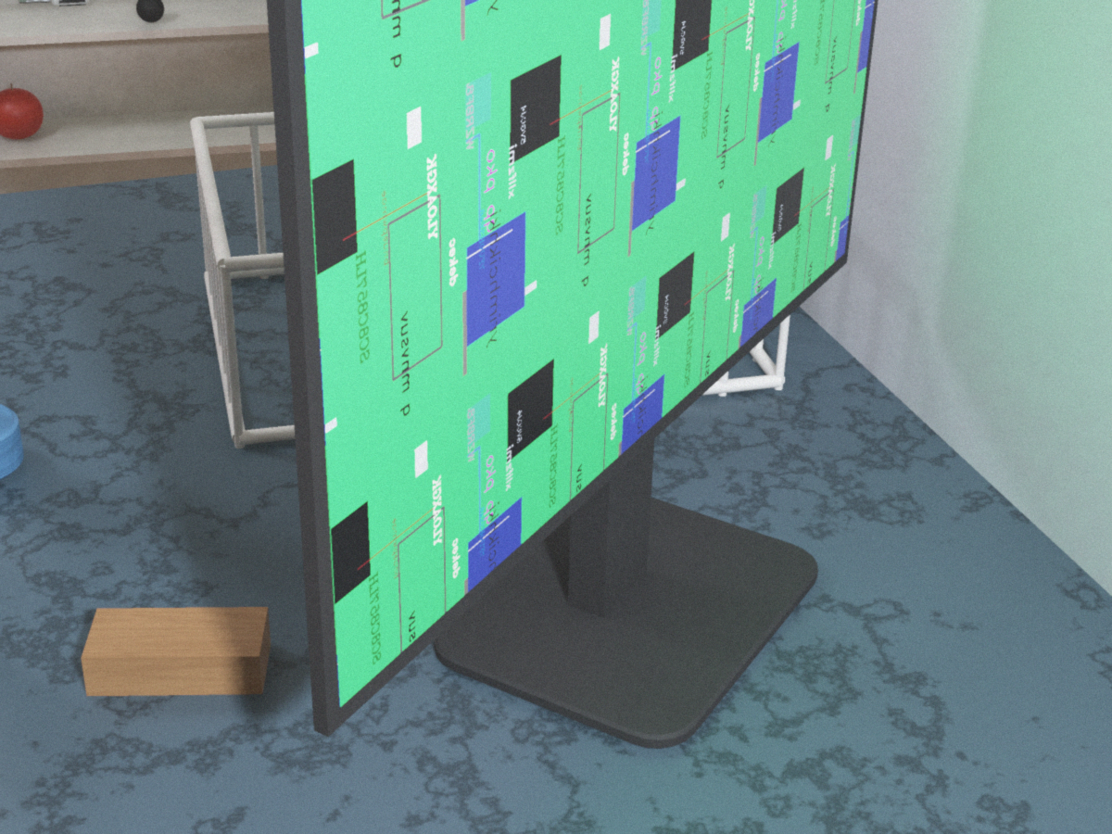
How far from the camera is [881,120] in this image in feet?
4.064

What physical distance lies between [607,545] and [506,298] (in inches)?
9.96

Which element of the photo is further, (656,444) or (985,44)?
(656,444)

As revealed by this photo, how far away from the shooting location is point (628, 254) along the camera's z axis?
0.877 metres

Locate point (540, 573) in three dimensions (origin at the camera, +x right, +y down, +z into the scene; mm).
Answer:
(-10, 98, 1050)

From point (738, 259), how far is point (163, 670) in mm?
415

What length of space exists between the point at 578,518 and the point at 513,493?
155mm

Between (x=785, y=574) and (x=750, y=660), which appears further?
(x=785, y=574)

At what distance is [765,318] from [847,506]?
153mm

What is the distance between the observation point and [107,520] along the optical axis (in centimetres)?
110.9

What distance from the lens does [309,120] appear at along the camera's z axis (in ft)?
2.002

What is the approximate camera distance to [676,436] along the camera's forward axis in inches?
48.01

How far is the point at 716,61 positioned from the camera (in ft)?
2.973

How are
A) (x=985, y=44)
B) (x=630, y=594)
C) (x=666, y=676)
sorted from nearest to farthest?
(x=666, y=676) → (x=630, y=594) → (x=985, y=44)

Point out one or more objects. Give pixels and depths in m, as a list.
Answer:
- monitor (546, 328): 0.819 m

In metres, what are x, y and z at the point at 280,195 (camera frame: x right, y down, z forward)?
(-0.102, -0.082, 0.620)

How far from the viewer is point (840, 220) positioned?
115.8cm

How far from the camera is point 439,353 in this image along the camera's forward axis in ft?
2.416
